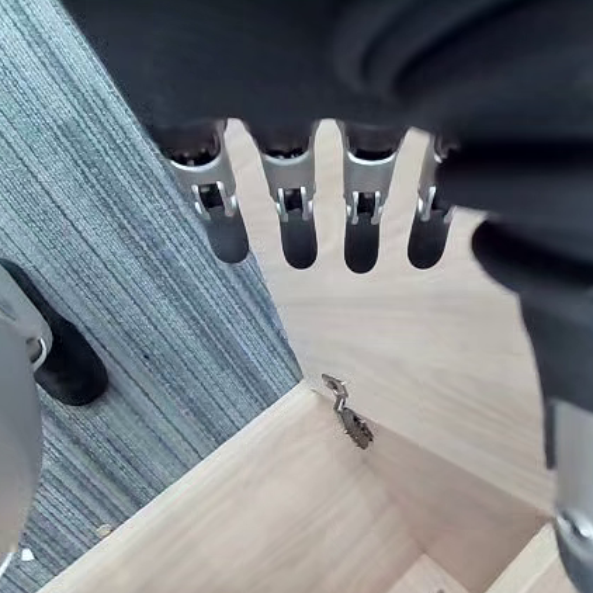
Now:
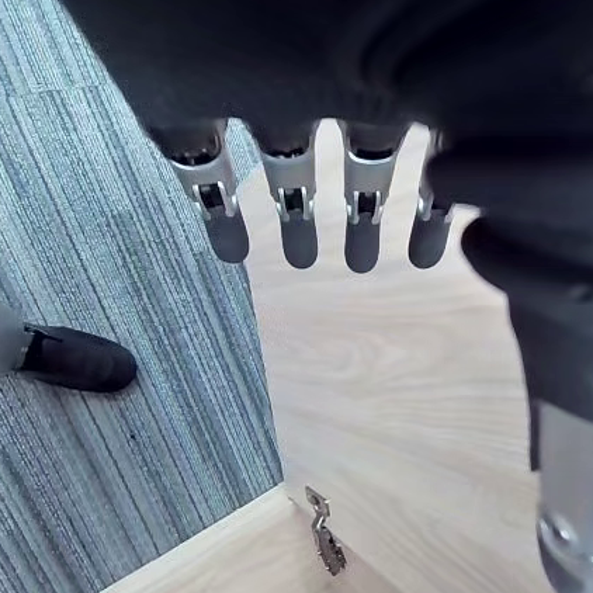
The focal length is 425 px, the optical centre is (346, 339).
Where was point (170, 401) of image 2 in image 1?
[174, 316]
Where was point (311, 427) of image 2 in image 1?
[314, 314]
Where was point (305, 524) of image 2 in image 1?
[330, 410]
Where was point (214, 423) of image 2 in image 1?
[223, 333]
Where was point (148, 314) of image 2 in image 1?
[126, 230]
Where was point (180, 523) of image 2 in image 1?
[214, 429]
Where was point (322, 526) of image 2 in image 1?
[343, 407]
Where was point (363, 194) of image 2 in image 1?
on the gripper
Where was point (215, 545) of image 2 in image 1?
[250, 442]
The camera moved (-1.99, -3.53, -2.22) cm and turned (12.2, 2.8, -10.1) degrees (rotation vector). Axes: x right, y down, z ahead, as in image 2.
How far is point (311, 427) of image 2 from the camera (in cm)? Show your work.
Same point in image 1: (314, 314)
Lens distortion: small
Without the rotation = (314, 314) rotated by (-12.2, -2.8, 10.1) degrees = (290, 397)
Disparity in y = 397 − 427 = -30 px
Pixels from centre = 397 − 339 = 58 px
Depth = (focal length × move down − pixels from centre × move ahead) ÷ disparity = (425 × (-3.53) − 58 × (-2.22)) ÷ (-30) = (-1500.25 − (-128.76)) ÷ (-30) = -1371.49 ÷ (-30) = 45.7 cm
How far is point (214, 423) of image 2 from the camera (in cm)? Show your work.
Same point in image 1: (223, 333)
Lens distortion: small
Without the rotation = (223, 333) rotated by (-12.2, -2.8, 10.1) degrees = (193, 400)
Disparity in y = 400 − 423 = -23 px
Pixels from centre = 400 − 339 = 61 px
Depth = (focal length × move down − pixels from centre × move ahead) ÷ disparity = (425 × (-3.53) − 61 × (-2.22)) ÷ (-23) = (-1500.25 − (-135.42)) ÷ (-23) = -1364.83 ÷ (-23) = 59.3 cm
